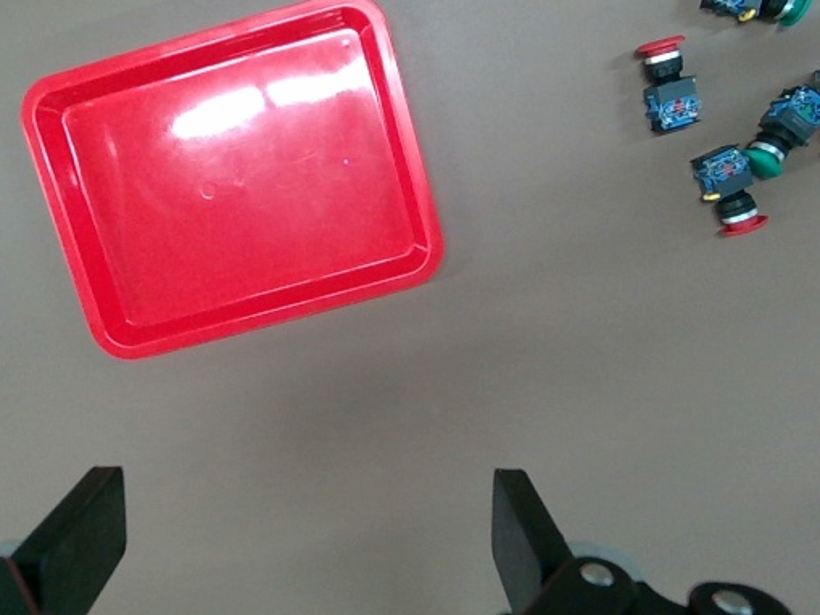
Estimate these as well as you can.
**to point at the red tray near (234,176) how must the gripper move in left right and up down
Tell me briefly.**
I'd say 0.097 m left and 0.091 m up.

**The red tray near (234,176) — how far ahead of the fingertips along the approach axis? Tell me briefly.**
Looks like 0.422 m.

